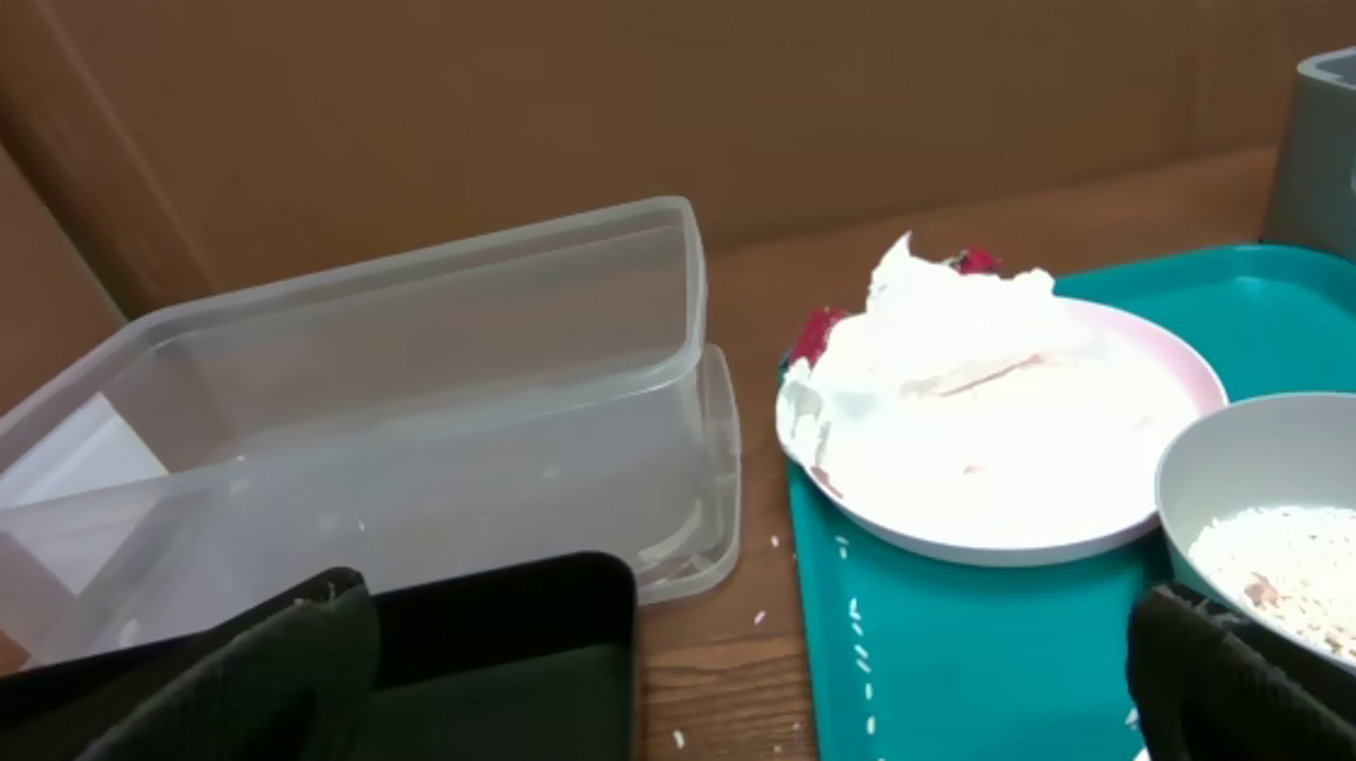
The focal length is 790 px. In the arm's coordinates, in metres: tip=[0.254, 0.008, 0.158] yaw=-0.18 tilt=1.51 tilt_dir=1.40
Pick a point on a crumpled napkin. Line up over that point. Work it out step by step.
Crumpled napkin: at (937, 318)
Going straight down, the gripper lands: below the picture
Gap right in the picture ≈ 0.067 m
Gap up in the picture ≈ 0.269 m
Picture right, in the arm's axes = (cos(yaw), sin(yaw)) = (cos(-0.18), sin(-0.18)) = (0.984, -0.179)
Picture up, in the arm's axes = (-sin(yaw), cos(yaw)) = (0.179, 0.984)
Move = gap right × picture right + gap up × picture up = 0.067 × (0.984, -0.179) + 0.269 × (0.179, 0.984) = (0.114, 0.253) m
New position = tip + move = (0.254, 0.008) + (0.114, 0.253) = (0.368, 0.261) m
Distance to move = √(0.114² + 0.253²) = 0.277 m
Lined up to begin with (within 0.02 m)? 0.277 ≥ 0.02, so no
